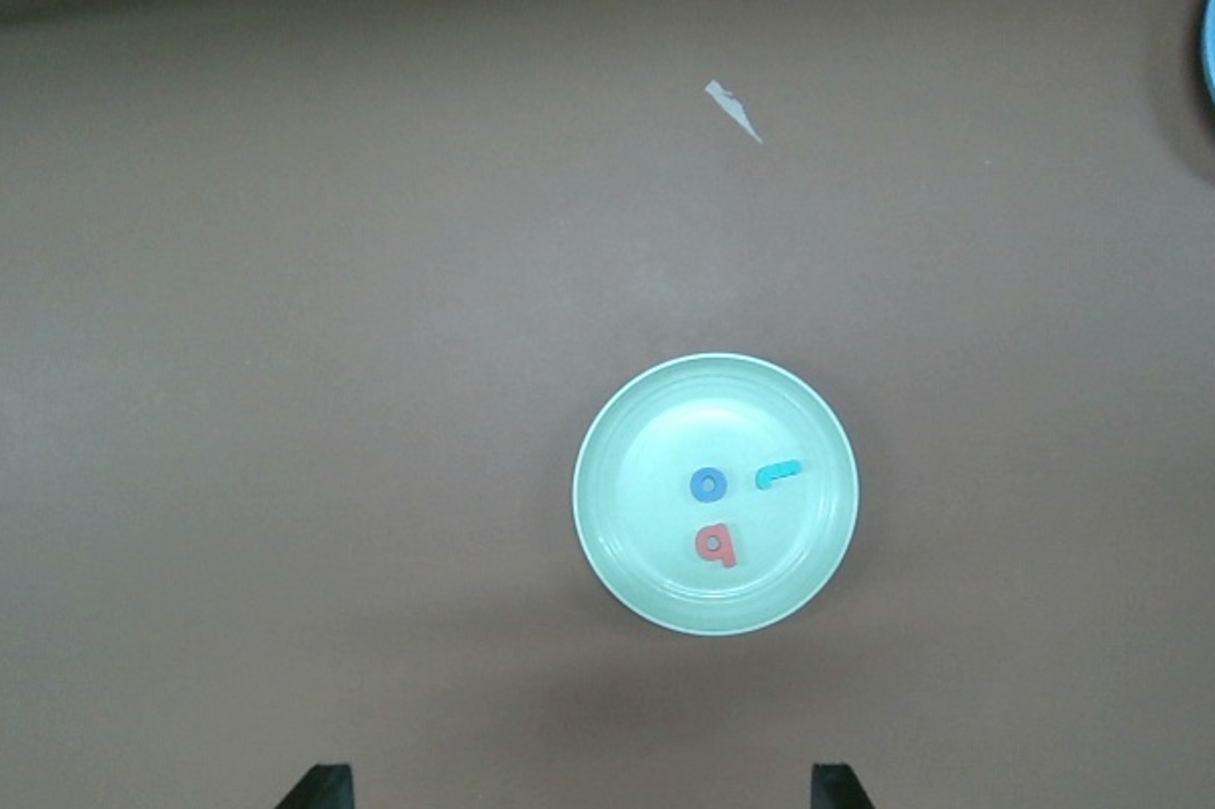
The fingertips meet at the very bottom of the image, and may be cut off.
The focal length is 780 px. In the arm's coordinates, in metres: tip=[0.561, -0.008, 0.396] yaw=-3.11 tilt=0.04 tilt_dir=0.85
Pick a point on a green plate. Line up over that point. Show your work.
Green plate: pixel (628, 510)
Where the gripper would land: (636, 508)
Offset right in the picture ≈ -0.005 m
Offset up in the picture ≈ -0.001 m
Picture right, in the arm's axes = (cos(yaw), sin(yaw)) = (cos(-3.11), sin(-3.11)) = (-1.000, -0.032)
Picture up, in the arm's axes = (-sin(yaw), cos(yaw)) = (0.032, -1.000)
Move = offset right × picture right + offset up × picture up = -0.005 × (-1.000, -0.032) + (-0.001) × (0.032, -1.000) = (0.005, 0.001) m
New position = tip + move = (0.561, -0.008) + (0.005, 0.001) = (0.566, -0.007) m
Length of the move = √(0.005² + 0.001²) = 0.005 m
Already lined up (within 0.02 m)? 0.005 < 0.02, so yes
